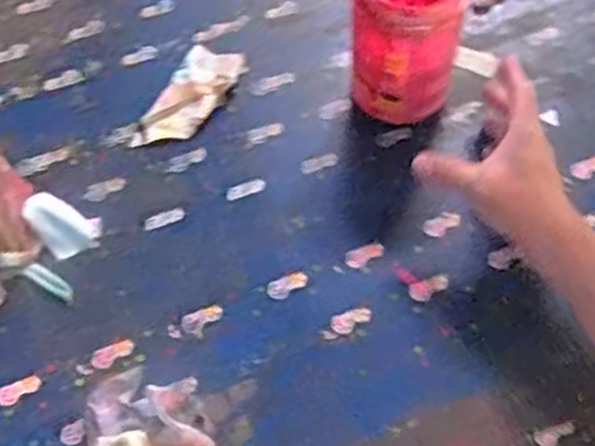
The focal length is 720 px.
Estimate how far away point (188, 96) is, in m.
0.67
